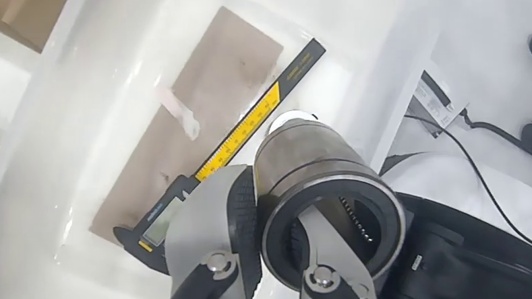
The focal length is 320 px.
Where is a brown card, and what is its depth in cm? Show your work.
Location: (227, 69)
Edges: (154, 117), (211, 152)
Size in pixels = sqrt((211 - 154)^2 + (152 - 117)^2) = 67 px
Physical size: about 5.5 cm
Depth = focal length * physical size / size in pixels = 320 * 5.5 / 67 = 26.3 cm
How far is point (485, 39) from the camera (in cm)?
109.7
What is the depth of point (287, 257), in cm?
12.3
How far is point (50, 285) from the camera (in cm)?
25.2
